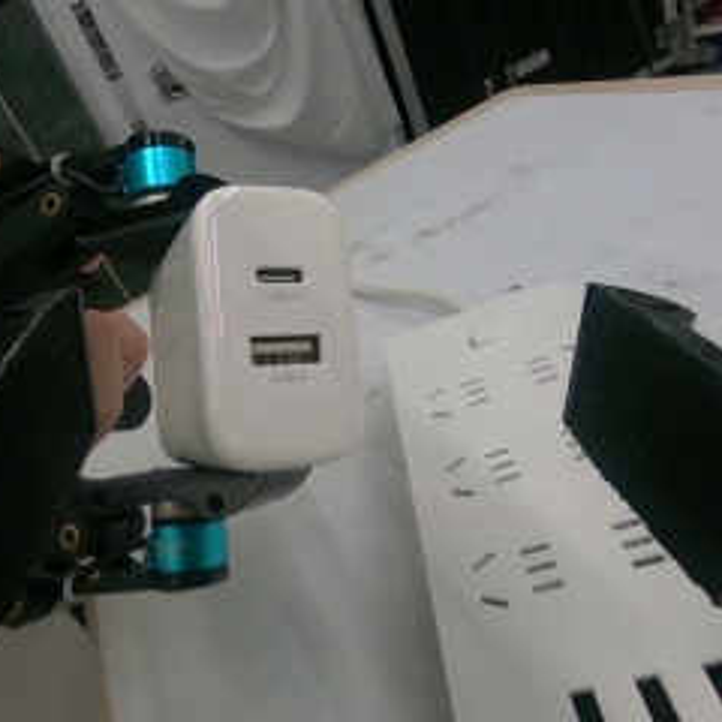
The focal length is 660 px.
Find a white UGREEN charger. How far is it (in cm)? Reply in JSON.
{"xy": [254, 350], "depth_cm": 10.4}
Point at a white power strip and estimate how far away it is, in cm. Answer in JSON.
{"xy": [588, 639], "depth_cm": 15.4}
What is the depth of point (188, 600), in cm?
26.3
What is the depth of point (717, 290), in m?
0.28
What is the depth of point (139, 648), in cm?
25.2
